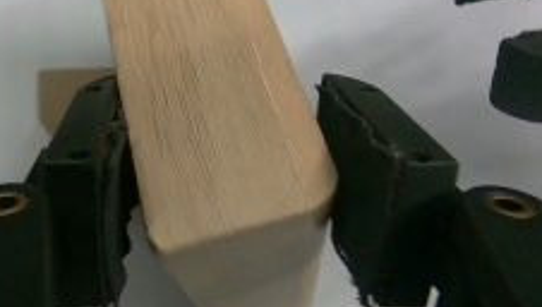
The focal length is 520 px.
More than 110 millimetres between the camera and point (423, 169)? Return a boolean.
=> False
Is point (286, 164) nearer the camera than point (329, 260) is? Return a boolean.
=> True
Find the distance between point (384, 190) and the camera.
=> 82 millimetres.
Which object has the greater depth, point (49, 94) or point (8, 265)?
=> Point (49, 94).
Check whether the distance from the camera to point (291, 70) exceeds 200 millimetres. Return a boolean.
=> False
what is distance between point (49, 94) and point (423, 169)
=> 167 millimetres.
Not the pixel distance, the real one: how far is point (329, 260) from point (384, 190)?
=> 132 millimetres.
